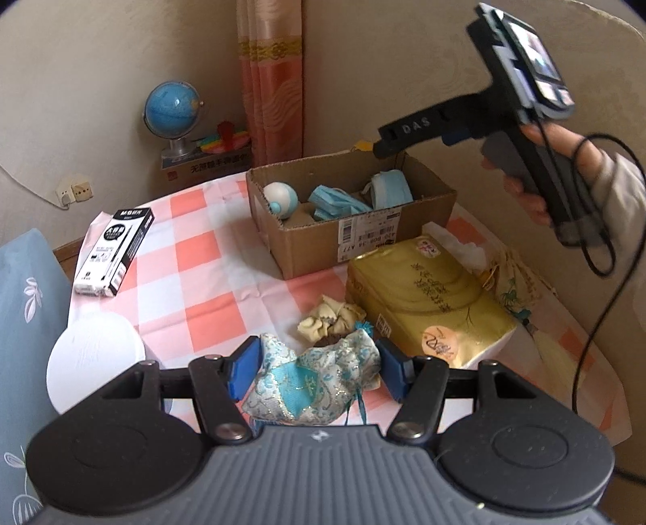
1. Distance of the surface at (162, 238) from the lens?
36.8 cm
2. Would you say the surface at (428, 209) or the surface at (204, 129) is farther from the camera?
the surface at (204, 129)
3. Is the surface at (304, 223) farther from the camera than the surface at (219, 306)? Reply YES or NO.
YES
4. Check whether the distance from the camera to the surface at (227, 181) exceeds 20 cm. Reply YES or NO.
YES
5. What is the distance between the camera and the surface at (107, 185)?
100.7 cm
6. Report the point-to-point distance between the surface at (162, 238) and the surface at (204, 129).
93.3 cm
